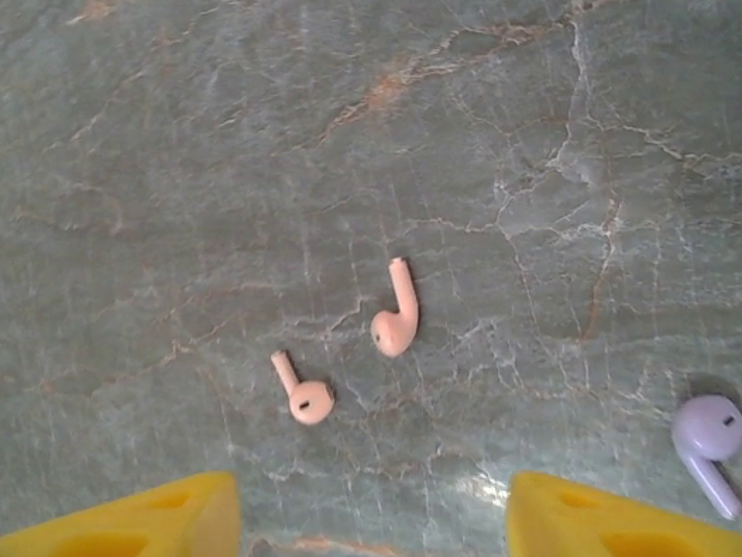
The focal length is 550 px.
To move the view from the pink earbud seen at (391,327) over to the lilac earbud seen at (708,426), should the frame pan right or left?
right

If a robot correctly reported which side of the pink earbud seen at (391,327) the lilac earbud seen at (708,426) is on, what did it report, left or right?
right

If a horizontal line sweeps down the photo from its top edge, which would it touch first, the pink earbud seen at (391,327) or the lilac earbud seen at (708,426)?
the pink earbud

